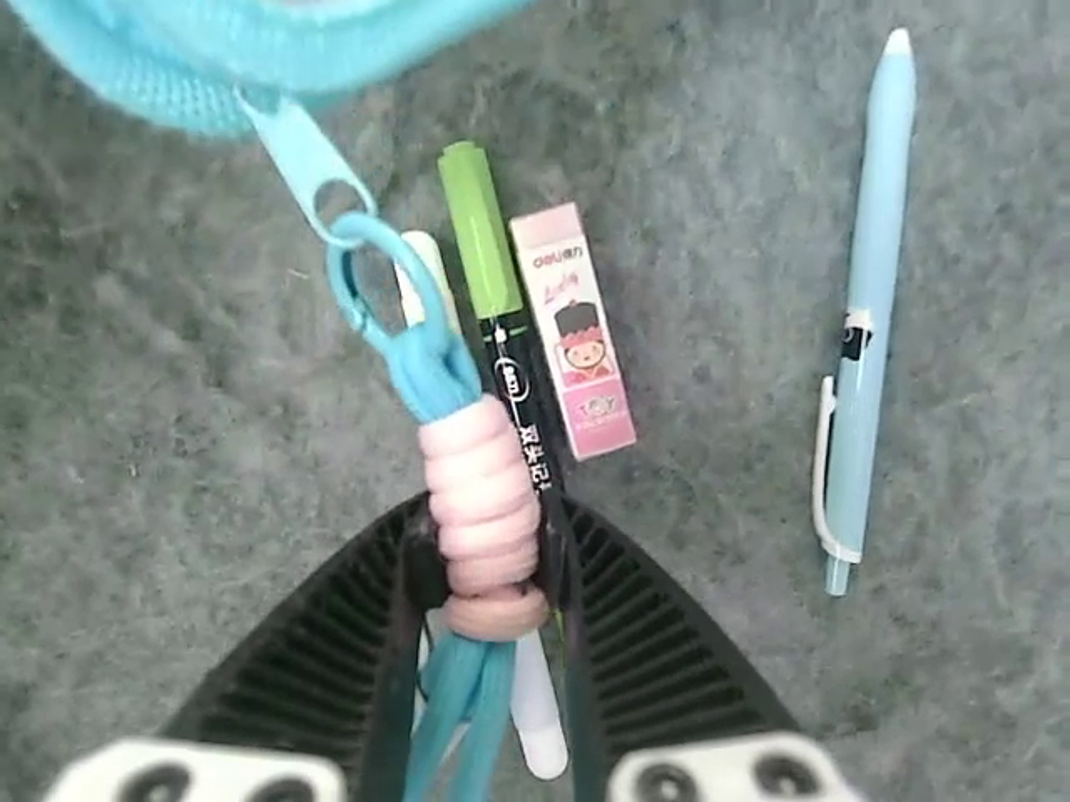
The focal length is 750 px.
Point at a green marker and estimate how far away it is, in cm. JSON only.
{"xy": [487, 251], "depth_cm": 17.5}
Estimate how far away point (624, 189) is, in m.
0.190
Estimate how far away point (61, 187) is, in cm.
17.5
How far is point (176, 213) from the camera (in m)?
0.179
